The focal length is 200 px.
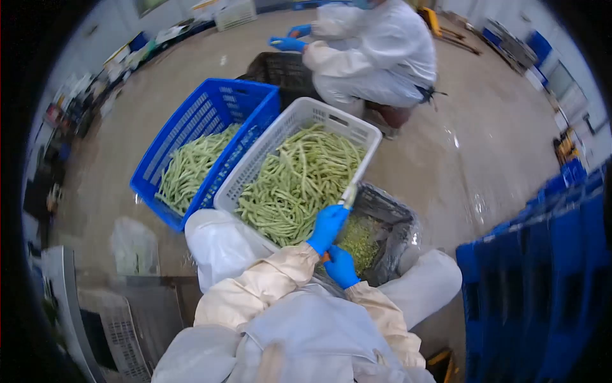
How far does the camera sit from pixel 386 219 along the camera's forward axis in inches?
30.50

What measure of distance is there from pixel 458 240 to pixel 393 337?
2.369 feet

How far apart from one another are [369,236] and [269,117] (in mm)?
640

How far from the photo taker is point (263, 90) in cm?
67.6

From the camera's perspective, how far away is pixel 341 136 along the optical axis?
78.1 centimetres

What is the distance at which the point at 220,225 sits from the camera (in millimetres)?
479

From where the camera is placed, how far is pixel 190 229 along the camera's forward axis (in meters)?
0.425

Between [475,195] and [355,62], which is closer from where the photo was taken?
[355,62]

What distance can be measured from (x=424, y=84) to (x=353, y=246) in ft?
2.445

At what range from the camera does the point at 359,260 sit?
0.768 metres

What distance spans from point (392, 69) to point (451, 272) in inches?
27.26

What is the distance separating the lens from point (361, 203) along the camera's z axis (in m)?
0.802

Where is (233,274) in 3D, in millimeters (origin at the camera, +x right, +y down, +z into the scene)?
(-215, 171, 423)

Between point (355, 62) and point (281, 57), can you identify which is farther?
point (281, 57)

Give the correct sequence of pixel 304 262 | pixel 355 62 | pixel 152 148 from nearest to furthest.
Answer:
pixel 304 262
pixel 355 62
pixel 152 148

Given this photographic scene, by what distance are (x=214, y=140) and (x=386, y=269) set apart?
3.115 ft

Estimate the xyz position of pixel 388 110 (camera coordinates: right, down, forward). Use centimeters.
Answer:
(30.8, -42.8, 79.1)

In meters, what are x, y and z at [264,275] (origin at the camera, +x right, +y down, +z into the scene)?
(-0.109, 0.137, 0.348)

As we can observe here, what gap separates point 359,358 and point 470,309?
86.4 centimetres

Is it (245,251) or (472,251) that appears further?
(472,251)

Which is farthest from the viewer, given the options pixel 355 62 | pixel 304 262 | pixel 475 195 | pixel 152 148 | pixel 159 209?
pixel 475 195

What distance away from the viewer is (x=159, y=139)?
609 millimetres

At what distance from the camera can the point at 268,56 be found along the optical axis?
34.69 inches
